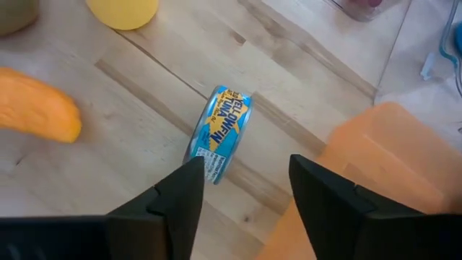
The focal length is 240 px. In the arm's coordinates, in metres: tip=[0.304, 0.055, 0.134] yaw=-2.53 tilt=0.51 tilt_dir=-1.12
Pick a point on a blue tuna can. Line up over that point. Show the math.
Blue tuna can: pixel (219, 133)
Going straight down, the gripper lands at: (227, 164)
Offset right in the picture: about -0.013 m
Offset up in the picture: about 0.022 m
Picture right, in the arm's axes = (cos(yaw), sin(yaw)) = (cos(-2.53), sin(-2.53)) = (-0.819, -0.574)
Picture up, in the arm's axes = (-sin(yaw), cos(yaw)) = (0.574, -0.819)
Move = offset right * picture right + offset up * picture up = -0.013 * (-0.819, -0.574) + 0.022 * (0.574, -0.819) = (0.023, -0.011) m
Target = tip + move = (0.304, 0.055) + (0.023, -0.011) = (0.327, 0.044) m
Length of the move = sqrt(0.023^2 + (-0.011)^2) = 0.025 m
Already lined up (within 0.02 m)? 0.025 >= 0.02, so no
